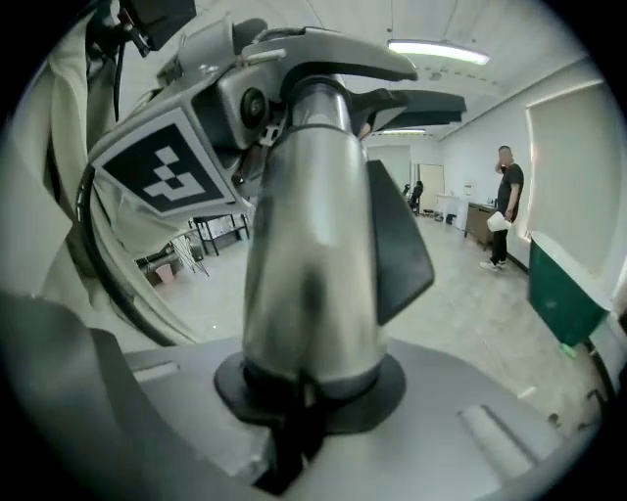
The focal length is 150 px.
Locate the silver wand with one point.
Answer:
(308, 263)

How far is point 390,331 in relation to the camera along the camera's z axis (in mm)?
924
